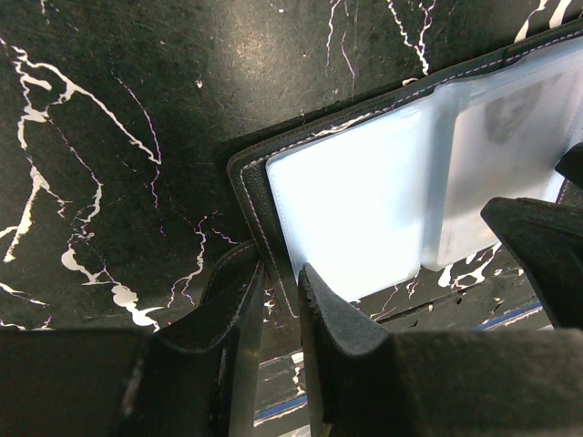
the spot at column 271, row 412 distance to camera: 25.9 cm
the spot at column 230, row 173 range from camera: 11.2 cm
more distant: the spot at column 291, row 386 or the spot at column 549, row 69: The spot at column 291, row 386
